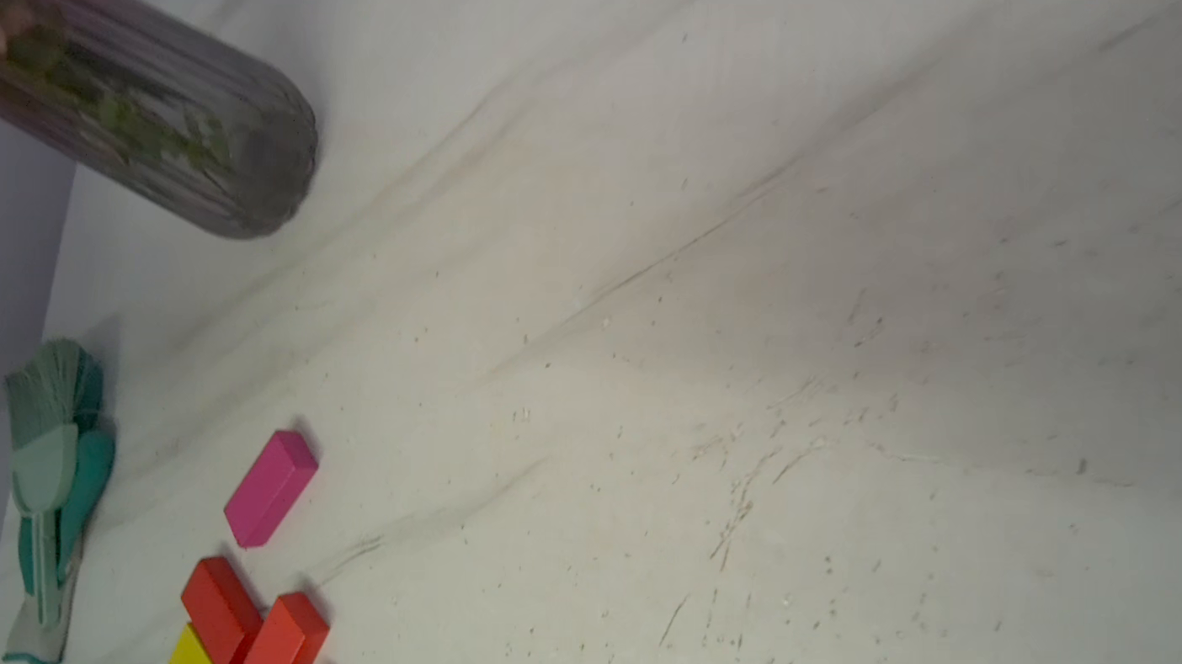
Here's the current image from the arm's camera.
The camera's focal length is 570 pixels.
Question: Does the width of the slightly red block at 226,620 exceed 6.5 centimetres? True or false?
Answer: false

